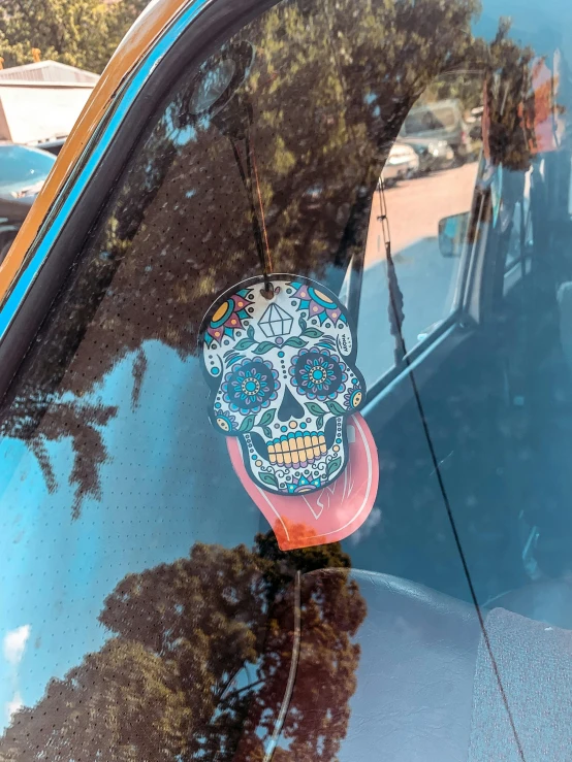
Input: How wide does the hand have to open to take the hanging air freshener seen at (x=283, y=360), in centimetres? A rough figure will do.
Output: Just about 6 centimetres.
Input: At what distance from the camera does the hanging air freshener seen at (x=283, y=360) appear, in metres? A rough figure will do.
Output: Maybe 0.35 metres.
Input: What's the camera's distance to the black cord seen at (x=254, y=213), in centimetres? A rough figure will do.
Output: Its depth is about 36 centimetres.
